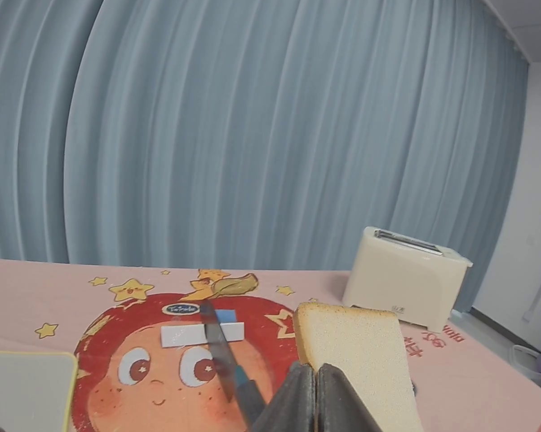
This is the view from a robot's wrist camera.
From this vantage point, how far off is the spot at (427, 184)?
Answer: Around 129.6 centimeters
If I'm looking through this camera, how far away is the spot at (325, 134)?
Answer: Around 106.3 centimeters
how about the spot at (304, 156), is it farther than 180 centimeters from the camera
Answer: No
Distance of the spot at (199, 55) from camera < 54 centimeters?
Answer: No
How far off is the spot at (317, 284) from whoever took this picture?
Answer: Around 53.8 centimeters
